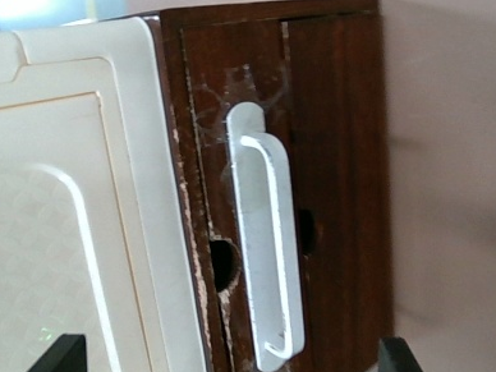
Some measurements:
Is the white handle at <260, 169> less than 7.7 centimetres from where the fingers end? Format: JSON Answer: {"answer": false}
